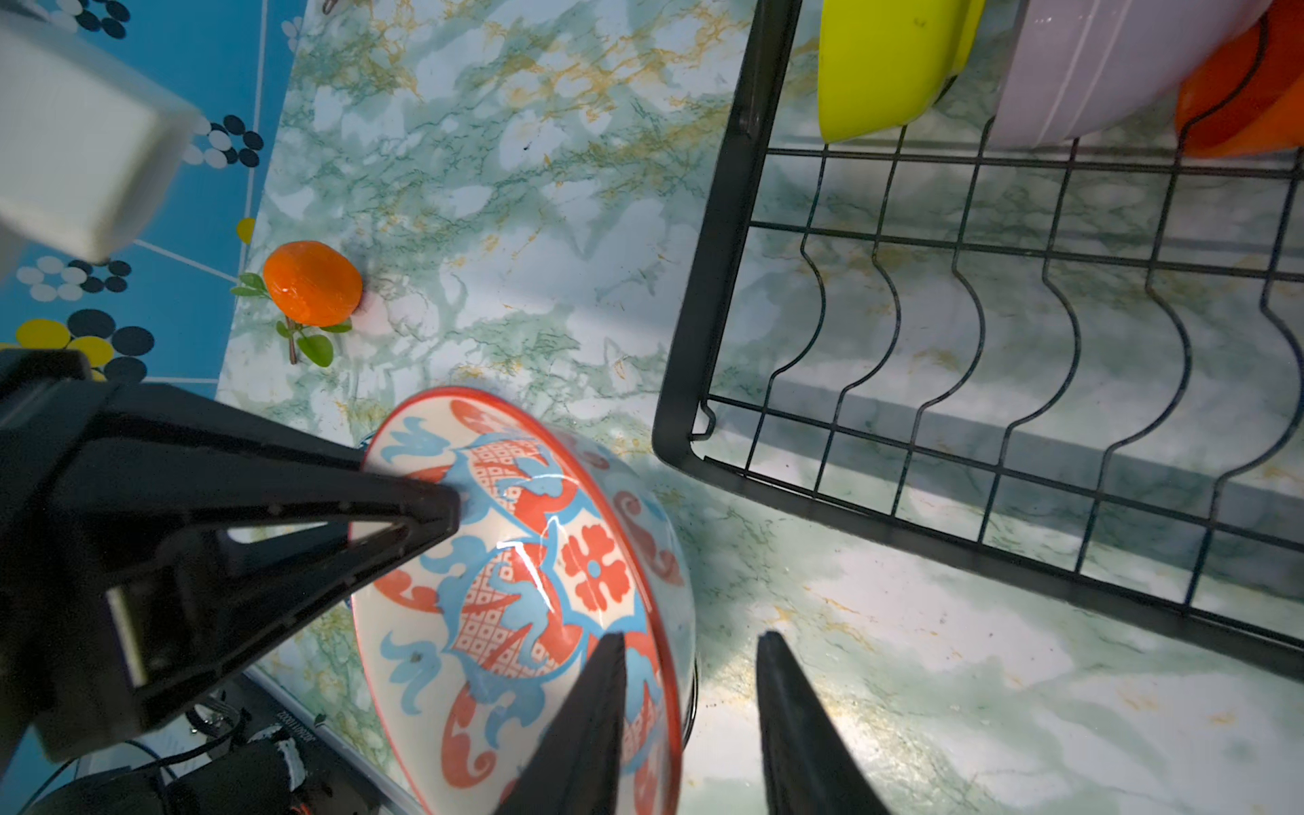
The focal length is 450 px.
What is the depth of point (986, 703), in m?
0.216
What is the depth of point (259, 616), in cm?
12.4
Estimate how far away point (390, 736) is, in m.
0.142
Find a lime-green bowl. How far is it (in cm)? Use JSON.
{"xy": [881, 63], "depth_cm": 17.4}
